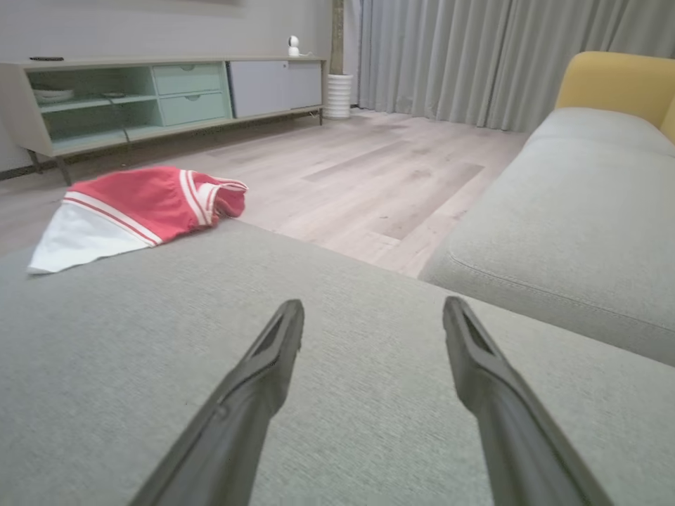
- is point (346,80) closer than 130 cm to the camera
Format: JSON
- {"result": false}
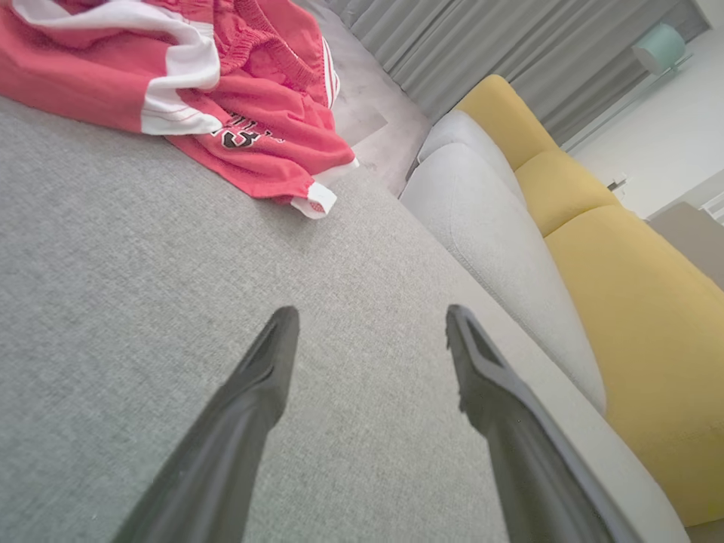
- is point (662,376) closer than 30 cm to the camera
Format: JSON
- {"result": false}
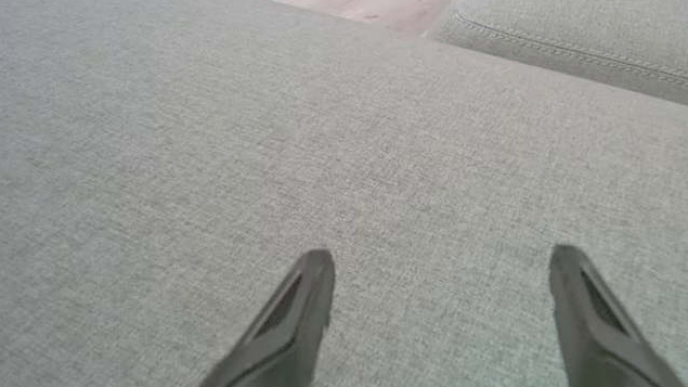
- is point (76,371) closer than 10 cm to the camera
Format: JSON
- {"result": false}
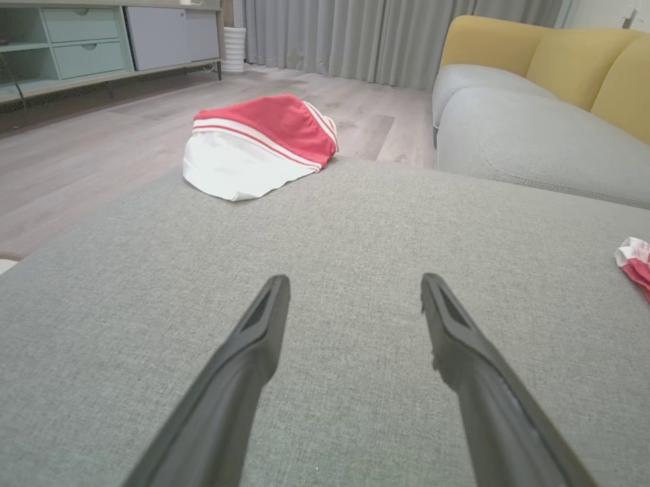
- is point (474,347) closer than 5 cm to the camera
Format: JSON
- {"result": false}
